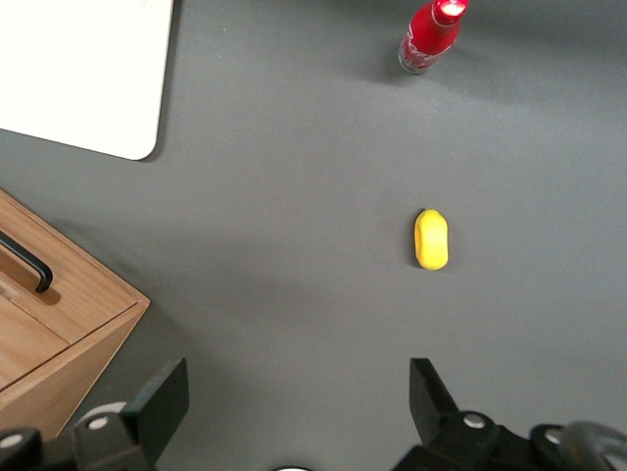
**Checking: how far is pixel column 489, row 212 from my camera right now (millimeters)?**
Close to 543 millimeters.

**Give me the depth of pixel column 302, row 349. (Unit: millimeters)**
611 millimeters from the camera.

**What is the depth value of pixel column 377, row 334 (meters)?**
Looks like 0.596 meters.

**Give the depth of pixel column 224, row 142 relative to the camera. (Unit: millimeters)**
Looks like 548 millimeters.

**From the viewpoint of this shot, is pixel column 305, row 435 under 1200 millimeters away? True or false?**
True

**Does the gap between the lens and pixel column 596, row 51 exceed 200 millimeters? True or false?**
True

